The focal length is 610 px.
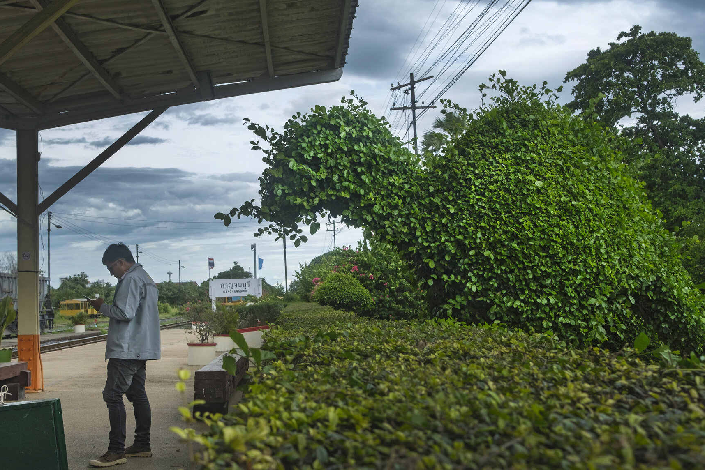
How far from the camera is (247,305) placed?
1911 cm

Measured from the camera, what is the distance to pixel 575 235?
18.4 feet

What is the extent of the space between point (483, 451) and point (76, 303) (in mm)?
54692

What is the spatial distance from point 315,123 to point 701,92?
3303cm

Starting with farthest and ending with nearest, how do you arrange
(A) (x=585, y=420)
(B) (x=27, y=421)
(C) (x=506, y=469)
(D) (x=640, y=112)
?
(D) (x=640, y=112) → (B) (x=27, y=421) → (A) (x=585, y=420) → (C) (x=506, y=469)

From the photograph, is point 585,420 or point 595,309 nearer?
point 585,420

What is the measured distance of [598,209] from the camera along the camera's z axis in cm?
581

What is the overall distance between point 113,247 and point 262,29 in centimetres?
291

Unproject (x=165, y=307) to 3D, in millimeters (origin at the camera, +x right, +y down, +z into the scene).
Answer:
(-17900, 6915, 57881)

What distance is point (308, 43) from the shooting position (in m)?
7.38

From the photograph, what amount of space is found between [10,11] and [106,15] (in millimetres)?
896

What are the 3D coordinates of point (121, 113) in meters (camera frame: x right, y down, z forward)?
(-3.21, -1.67, 8.55)

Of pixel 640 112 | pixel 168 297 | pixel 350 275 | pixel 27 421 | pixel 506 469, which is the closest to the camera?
pixel 506 469

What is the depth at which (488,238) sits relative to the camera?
5817mm

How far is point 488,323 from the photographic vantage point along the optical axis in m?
5.81

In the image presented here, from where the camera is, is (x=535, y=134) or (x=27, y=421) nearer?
(x=27, y=421)

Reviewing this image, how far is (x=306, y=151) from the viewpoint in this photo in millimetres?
6291

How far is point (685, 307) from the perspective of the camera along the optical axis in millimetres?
5987

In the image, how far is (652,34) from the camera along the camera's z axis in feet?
106

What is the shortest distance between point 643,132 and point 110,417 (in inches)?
1303

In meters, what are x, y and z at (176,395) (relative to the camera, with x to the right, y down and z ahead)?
(-2.58, 2.36, 8.80)

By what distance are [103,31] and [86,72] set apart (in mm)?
1421

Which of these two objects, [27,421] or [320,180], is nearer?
[27,421]
